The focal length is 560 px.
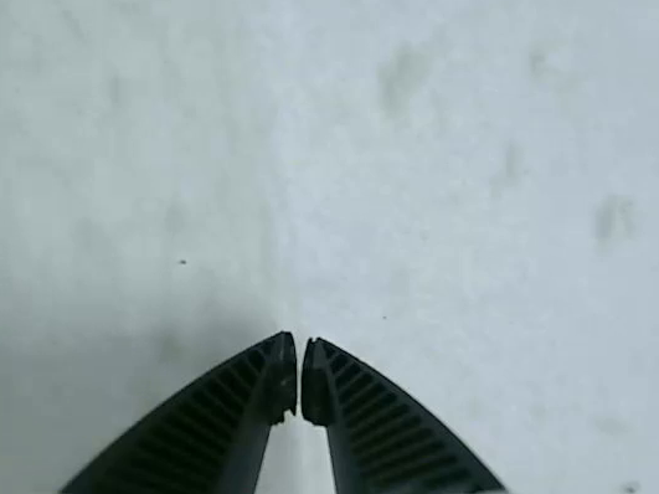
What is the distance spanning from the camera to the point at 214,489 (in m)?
0.084

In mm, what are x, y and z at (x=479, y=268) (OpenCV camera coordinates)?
(42, 6, 156)

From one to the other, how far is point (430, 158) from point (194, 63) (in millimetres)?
66

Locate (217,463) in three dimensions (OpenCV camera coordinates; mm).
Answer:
(-18, 35, 89)

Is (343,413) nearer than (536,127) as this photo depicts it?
Yes

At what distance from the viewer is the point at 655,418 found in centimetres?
16.9

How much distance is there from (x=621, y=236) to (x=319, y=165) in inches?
3.78

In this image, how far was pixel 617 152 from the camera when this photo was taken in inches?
6.82

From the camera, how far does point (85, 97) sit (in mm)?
130

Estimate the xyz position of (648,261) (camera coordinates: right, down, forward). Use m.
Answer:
(0.098, 0.004, 0.173)

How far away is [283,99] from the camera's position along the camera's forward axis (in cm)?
14.4

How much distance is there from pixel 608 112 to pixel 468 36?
2.01 inches

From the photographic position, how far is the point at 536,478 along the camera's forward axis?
0.511ft

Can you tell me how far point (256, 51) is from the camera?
0.143 metres

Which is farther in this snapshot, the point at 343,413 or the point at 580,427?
the point at 580,427

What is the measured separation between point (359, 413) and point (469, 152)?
88 mm

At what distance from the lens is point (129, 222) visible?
0.428 feet

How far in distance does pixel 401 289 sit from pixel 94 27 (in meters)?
0.099

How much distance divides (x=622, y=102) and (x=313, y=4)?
0.329 feet

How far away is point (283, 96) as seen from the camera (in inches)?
5.67
